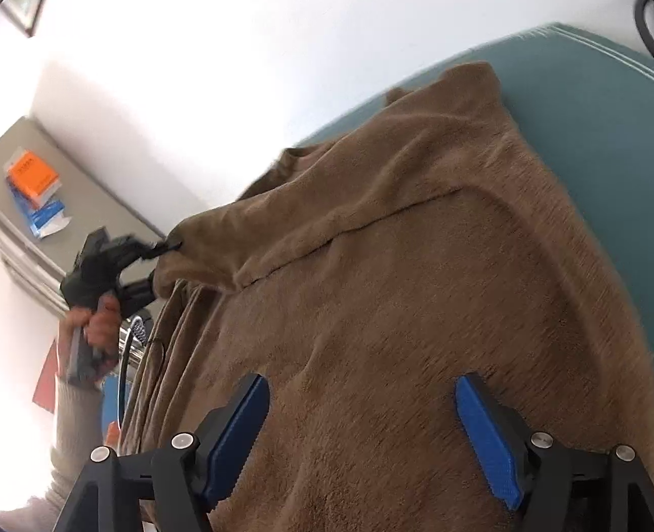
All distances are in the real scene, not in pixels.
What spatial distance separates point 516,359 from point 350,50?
0.620 metres

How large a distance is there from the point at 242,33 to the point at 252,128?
0.256 m

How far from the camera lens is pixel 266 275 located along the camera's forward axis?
27.5 centimetres

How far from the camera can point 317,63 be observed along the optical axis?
1.806ft

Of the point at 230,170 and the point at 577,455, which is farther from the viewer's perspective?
the point at 230,170

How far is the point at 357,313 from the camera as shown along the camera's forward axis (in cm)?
16.5

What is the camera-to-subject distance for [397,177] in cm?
20.5

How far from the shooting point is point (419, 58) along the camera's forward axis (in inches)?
19.05

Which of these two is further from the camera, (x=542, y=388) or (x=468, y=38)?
(x=468, y=38)

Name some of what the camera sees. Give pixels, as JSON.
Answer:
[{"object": "orange box", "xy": [33, 175]}, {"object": "brown fleece garment", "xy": [407, 292]}]

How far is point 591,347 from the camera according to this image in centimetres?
7.5

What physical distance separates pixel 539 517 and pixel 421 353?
9.1 cm

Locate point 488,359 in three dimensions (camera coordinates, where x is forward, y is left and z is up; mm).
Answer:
(104, -61, -35)

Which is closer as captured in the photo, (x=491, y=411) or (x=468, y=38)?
(x=491, y=411)

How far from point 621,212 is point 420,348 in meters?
0.125

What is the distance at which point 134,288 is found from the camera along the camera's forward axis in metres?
0.315

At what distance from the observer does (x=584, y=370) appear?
74mm

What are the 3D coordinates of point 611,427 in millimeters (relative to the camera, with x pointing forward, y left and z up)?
(56, -86, -48)
